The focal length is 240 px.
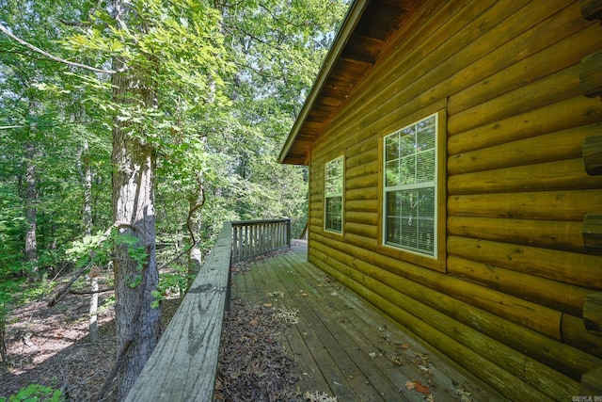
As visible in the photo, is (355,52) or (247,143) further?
(247,143)

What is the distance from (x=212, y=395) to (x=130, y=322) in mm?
4347

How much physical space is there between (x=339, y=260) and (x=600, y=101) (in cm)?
389

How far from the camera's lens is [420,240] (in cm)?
267

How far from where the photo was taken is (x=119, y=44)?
2.99 metres

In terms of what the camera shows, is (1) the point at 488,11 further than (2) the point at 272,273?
No

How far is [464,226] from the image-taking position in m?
2.15

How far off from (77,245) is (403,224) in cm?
428

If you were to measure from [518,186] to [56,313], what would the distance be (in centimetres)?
1520

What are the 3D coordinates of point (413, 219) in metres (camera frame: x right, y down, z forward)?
(1.33, 0.22, 2.81)

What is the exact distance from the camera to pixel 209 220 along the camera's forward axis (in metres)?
8.99

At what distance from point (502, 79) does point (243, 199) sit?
883 centimetres

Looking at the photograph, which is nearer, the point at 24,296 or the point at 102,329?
the point at 24,296

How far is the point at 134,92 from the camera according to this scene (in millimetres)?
4094

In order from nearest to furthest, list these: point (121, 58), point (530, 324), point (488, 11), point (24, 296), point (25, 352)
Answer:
1. point (530, 324)
2. point (488, 11)
3. point (121, 58)
4. point (24, 296)
5. point (25, 352)

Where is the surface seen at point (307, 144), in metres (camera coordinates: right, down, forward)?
(0.18, -1.62, 6.80)

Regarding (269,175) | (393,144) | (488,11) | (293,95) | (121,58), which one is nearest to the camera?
(488,11)

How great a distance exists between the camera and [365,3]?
9.14 ft

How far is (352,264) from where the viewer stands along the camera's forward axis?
13.5 ft

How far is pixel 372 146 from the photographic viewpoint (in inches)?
145

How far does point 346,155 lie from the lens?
4.52 metres

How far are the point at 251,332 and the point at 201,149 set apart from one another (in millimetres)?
3314

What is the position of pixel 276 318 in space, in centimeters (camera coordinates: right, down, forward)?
(-33, 155, 313)
